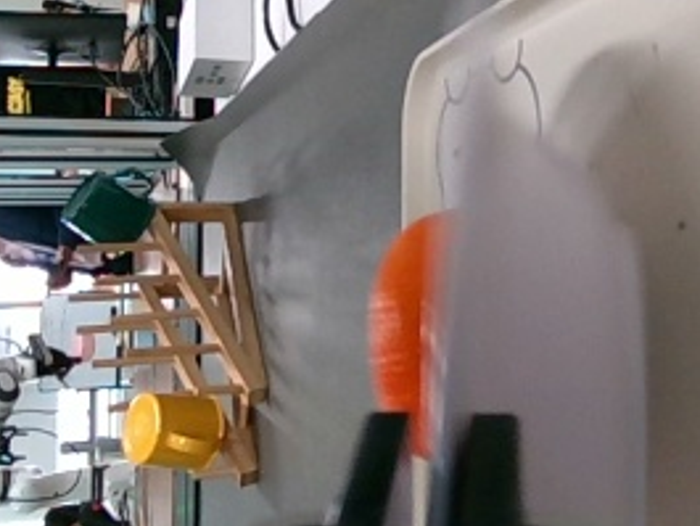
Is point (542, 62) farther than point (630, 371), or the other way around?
point (542, 62)

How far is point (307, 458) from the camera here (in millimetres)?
787

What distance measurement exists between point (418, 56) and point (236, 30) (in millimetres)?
776

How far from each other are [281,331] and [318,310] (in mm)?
134

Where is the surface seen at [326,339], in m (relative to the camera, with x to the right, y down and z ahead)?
(-0.014, 0.051, 0.720)

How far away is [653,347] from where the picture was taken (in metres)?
0.27

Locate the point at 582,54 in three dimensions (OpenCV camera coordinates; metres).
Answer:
(0.074, -0.066, 0.316)

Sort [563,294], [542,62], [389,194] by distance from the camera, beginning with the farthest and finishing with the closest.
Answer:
[389,194], [542,62], [563,294]

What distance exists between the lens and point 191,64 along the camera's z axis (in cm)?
123.1

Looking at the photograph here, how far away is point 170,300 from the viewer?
43.05 inches

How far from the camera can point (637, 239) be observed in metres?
0.28

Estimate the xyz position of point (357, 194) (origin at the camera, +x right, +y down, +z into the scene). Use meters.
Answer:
(0.006, -0.042, 0.623)

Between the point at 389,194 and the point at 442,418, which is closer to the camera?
the point at 442,418

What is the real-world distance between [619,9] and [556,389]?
0.15 meters

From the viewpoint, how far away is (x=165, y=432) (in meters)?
0.99

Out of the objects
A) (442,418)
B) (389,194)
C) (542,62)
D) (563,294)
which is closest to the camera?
(442,418)

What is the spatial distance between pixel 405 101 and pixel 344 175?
0.12 m

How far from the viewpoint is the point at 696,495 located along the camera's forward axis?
0.26 meters

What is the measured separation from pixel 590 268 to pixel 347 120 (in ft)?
1.45

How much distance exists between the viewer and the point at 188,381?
1.06 metres

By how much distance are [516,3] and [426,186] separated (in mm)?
149

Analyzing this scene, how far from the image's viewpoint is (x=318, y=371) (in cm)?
74.1
